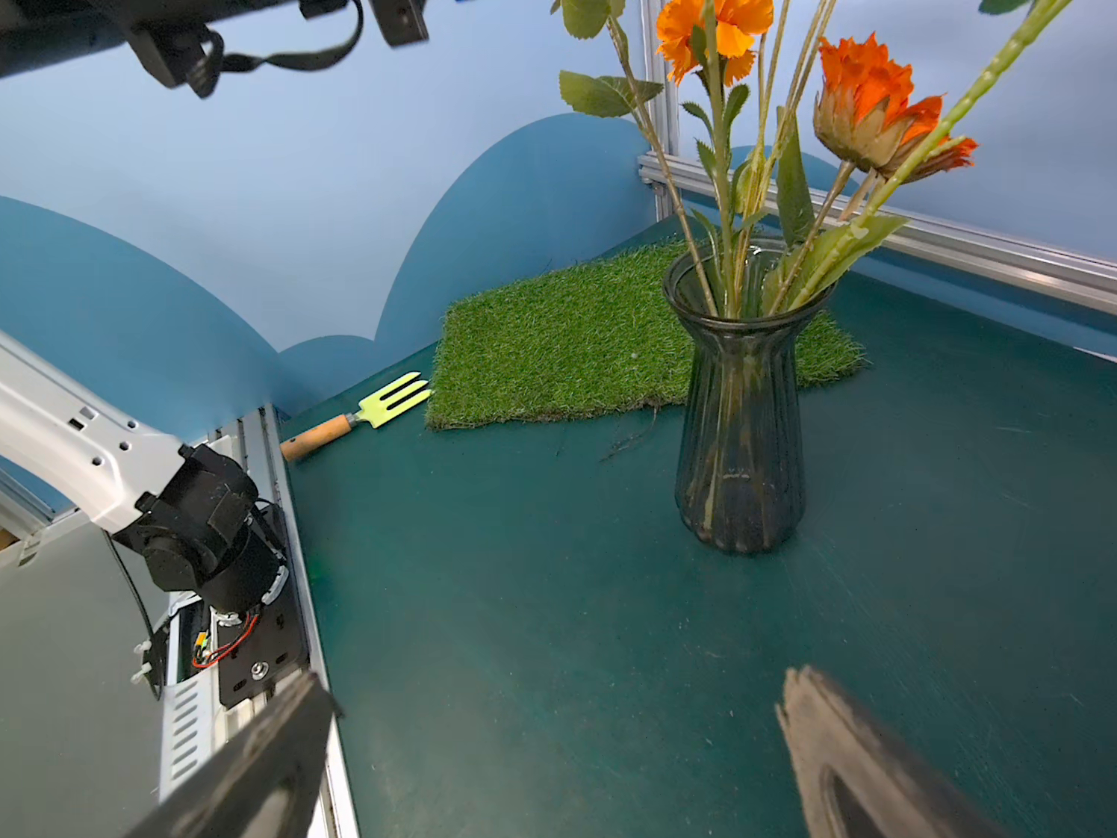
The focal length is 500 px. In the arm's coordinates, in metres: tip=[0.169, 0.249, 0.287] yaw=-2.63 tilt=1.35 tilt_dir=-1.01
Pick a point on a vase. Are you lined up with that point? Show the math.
Vase: at (739, 458)
Where the gripper would land if lowered vertically: below the picture
Offset right in the picture: about 0.104 m
Offset up in the picture: about 0.227 m
Picture right, in the arm's axes = (cos(yaw), sin(yaw)) = (cos(-2.63), sin(-2.63)) = (-0.872, -0.490)
Picture up, in the arm's axes = (-sin(yaw), cos(yaw)) = (0.490, -0.872)
Move = offset right * picture right + offset up * picture up = 0.104 * (-0.872, -0.490) + 0.227 * (0.490, -0.872) = (0.021, -0.249) m
Goal = tip + move = (0.169, 0.249) + (0.021, -0.249) = (0.190, 0.000) m
Length of the move = sqrt(0.021^2 + (-0.249)^2) = 0.250 m
Lined up (within 0.02 m)? 0.250 >= 0.02, so no
